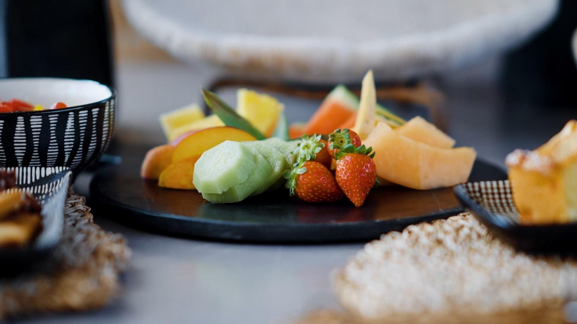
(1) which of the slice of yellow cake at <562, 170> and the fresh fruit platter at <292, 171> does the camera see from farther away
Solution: It's the fresh fruit platter.
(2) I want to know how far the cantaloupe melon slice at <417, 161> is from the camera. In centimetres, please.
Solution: 73.7 centimetres from the camera.
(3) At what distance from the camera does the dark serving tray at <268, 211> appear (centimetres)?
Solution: That's 68.6 centimetres.
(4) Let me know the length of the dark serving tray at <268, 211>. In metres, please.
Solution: It comes to about 0.286 metres.
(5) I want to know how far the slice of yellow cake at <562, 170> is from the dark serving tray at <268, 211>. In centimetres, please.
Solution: 20.7 centimetres
